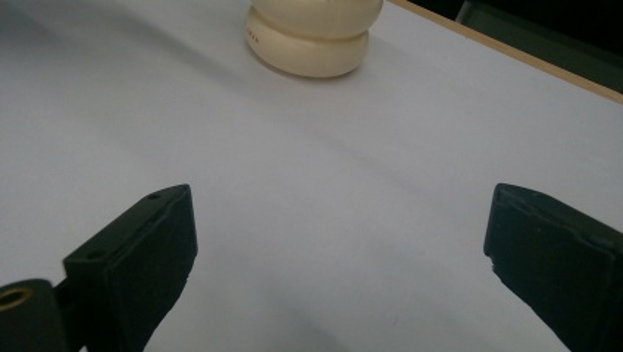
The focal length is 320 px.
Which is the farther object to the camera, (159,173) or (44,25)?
(44,25)

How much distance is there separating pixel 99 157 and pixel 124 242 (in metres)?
0.131

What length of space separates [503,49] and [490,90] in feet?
0.577

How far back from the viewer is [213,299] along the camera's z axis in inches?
5.21

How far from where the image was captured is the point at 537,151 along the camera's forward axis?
24.7 centimetres

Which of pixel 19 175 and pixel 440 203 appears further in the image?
pixel 440 203

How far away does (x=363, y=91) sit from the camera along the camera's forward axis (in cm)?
25.8

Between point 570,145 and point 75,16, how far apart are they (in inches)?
16.10

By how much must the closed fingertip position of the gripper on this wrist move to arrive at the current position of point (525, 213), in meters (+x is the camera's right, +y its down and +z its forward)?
(0.041, 0.002, -0.039)

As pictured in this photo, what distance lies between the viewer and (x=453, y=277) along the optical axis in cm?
16.1

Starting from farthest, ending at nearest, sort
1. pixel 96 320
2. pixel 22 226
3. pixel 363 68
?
pixel 363 68 → pixel 22 226 → pixel 96 320

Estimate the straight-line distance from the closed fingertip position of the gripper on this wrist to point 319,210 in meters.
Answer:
0.062

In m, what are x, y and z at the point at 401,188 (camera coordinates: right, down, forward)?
(0.056, 0.008, 0.195)

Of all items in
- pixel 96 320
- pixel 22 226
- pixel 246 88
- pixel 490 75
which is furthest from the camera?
pixel 490 75

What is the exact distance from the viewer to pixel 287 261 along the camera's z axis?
0.150m

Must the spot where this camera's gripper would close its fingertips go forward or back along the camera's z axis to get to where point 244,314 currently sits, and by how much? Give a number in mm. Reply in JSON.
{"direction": "forward", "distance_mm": 18}

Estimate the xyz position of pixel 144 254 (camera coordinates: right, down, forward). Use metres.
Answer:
(-0.035, 0.017, 0.067)

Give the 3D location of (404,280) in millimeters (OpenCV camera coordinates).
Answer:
(46, 51, 155)

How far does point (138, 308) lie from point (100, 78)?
0.197 metres

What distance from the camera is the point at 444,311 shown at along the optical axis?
0.486 feet

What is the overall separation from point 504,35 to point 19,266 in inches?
70.83

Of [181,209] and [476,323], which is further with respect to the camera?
[476,323]

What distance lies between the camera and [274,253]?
15.1 cm

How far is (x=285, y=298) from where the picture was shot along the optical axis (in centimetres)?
13.8

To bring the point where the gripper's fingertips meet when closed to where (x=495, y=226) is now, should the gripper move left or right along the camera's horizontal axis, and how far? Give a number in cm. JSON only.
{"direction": "right", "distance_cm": 3.9}

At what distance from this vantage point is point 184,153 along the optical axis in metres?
0.181

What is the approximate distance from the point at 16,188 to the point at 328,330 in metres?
0.156
